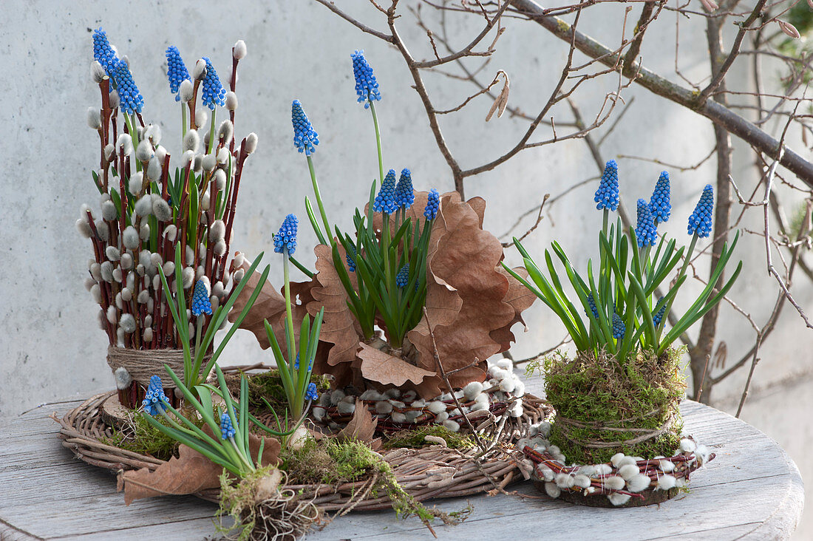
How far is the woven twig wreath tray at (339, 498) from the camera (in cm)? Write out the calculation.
Opposite edges: (53, 417), (544, 420)
Actual size: about 38.2 cm
Apparent size = sqrt((544 - 53)^2 + (420 - 417)^2) = 491 px
Focal length: about 2170 px
Distance = focal length * actual size / apparent size = 2170 * 38.2 / 491 = 168.8 cm
